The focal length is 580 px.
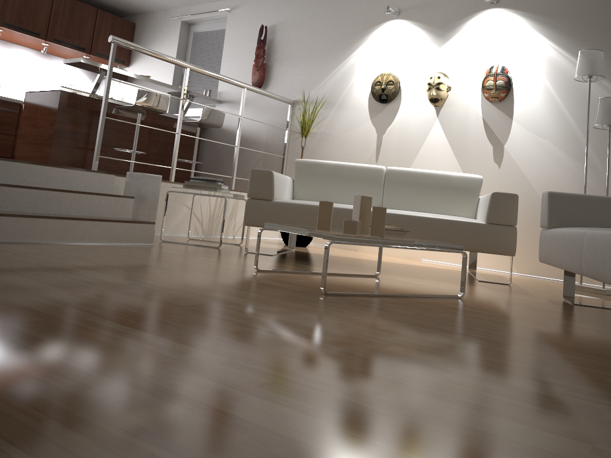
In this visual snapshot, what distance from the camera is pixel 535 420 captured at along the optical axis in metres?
1.13

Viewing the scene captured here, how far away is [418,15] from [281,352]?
15.3 feet

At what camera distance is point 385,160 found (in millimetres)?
5479

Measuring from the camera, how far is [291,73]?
20.3ft

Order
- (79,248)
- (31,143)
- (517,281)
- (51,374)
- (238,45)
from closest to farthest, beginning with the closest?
(51,374) → (79,248) → (517,281) → (31,143) → (238,45)

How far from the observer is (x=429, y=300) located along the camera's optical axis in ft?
8.59

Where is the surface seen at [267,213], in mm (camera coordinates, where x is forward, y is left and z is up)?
(3924, 257, 105)

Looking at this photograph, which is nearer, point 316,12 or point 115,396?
point 115,396

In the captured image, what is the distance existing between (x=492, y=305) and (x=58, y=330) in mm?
1910

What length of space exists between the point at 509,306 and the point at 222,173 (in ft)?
14.8

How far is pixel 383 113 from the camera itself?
217 inches

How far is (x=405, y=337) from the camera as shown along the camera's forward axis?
5.77 ft

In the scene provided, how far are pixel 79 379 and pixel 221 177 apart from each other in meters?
5.73

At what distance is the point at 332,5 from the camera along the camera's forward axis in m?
5.89

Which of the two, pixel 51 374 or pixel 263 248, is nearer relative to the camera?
pixel 51 374

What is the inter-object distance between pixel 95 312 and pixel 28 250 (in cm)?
147

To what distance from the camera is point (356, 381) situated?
4.11 feet

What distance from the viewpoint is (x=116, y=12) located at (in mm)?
7816

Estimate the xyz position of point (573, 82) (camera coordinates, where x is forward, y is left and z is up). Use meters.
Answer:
(4.50, -2.17, 1.17)

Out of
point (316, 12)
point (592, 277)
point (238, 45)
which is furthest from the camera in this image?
point (238, 45)

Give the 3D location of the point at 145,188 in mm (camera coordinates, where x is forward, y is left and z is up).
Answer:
(4313, 1188, 305)

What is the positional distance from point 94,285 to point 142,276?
354 millimetres

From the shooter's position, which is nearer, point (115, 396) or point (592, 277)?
point (115, 396)
